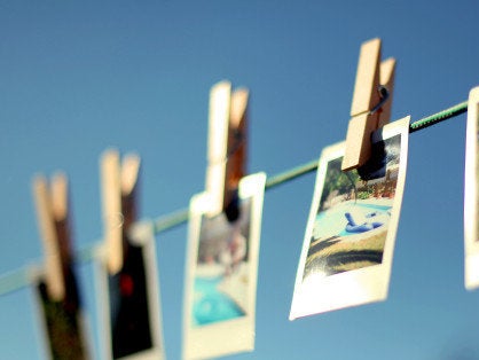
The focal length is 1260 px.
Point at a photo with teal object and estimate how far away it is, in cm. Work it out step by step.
Pixel: (354, 213)
Endpoints: (324, 275), (392, 137)
Size in pixels = √((392 − 324)² + (275 − 137)²) = 154 px
Actual size ≈ 7.3 cm
Depth = focal length × actual size / size in pixels = 1260 × 7.3 / 154 = 59.7 cm
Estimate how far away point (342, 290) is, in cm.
57.3
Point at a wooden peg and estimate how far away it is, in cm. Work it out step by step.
Pixel: (218, 141)
Endpoints: (213, 213), (220, 81)
Size in pixels = √((220 − 213)² + (213 − 81)²) = 132 px
Actual size ≈ 7.2 cm
Depth = focal length × actual size / size in pixels = 1260 × 7.2 / 132 = 68.7 cm
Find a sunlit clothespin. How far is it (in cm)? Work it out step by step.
Pixel: (368, 102)
Endpoints: (355, 167), (381, 40)
Size in pixels = √((381 − 355)² + (167 − 40)²) = 130 px
Actual size ≈ 6.4 cm
Depth = focal length × actual size / size in pixels = 1260 × 6.4 / 130 = 62.0 cm
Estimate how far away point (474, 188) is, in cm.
54.2
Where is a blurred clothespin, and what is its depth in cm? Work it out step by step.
Pixel: (226, 143)
Endpoints: (219, 212), (228, 81)
Size in pixels = √((228 − 219)² + (212 − 81)²) = 131 px
Actual size ≈ 7.2 cm
Depth = focal length × actual size / size in pixels = 1260 × 7.2 / 131 = 69.3 cm
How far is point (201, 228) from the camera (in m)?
0.698
